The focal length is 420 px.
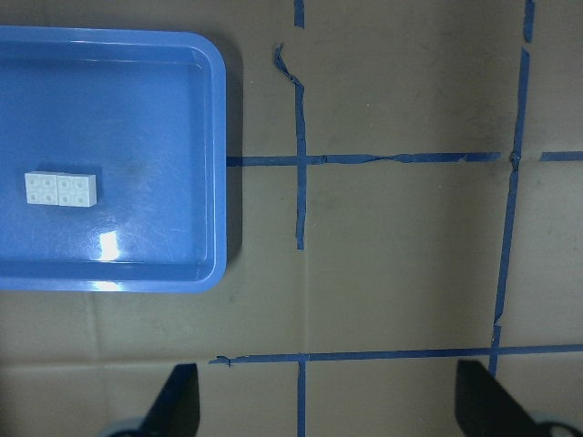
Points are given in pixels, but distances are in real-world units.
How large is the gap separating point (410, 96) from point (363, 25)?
0.09 meters

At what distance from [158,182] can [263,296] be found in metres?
0.18

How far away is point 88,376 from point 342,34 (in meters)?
0.49

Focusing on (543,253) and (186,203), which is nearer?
(186,203)

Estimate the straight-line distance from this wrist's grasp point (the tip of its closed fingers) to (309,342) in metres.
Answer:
0.36

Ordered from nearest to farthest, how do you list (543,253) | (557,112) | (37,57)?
1. (37,57)
2. (557,112)
3. (543,253)

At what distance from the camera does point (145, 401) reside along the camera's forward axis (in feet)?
1.72

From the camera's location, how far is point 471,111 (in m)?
0.46

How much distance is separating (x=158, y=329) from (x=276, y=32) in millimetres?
361

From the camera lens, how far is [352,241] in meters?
0.48

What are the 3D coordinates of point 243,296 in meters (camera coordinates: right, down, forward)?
(-0.063, 0.095, 0.495)

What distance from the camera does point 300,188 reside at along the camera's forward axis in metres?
0.47

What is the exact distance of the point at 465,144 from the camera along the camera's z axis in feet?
1.52

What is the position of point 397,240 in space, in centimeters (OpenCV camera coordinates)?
(11.6, 2.9, 48.7)

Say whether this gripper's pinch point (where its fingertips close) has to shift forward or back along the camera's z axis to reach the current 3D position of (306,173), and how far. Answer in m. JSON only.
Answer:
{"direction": "forward", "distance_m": 0.306}

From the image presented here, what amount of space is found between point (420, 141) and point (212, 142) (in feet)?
0.73

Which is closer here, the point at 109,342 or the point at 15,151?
the point at 15,151

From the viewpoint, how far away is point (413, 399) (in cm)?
53.5

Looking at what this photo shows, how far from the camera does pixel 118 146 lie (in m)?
0.45

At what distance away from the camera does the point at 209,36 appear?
0.43 metres

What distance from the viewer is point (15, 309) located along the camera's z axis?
0.49 metres

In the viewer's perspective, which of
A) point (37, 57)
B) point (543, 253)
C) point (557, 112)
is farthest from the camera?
point (543, 253)

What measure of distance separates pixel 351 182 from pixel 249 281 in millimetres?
164

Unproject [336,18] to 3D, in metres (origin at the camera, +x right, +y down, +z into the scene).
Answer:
(0.040, -0.202, 0.430)

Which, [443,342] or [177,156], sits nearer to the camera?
[177,156]

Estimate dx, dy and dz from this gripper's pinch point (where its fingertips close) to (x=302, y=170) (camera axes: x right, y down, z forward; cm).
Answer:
(-0.4, -11.0, 30.5)

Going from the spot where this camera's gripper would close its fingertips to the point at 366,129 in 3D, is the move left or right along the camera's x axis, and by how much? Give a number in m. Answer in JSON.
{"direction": "right", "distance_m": 0.065}
